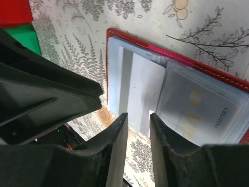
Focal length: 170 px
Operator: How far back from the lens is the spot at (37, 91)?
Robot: 132 millimetres
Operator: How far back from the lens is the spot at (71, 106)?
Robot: 143 millimetres
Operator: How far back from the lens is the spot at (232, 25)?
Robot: 93 millimetres
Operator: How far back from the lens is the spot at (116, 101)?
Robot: 200 millimetres
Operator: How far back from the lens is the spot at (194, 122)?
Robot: 126 millimetres
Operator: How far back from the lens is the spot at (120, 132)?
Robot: 98 millimetres
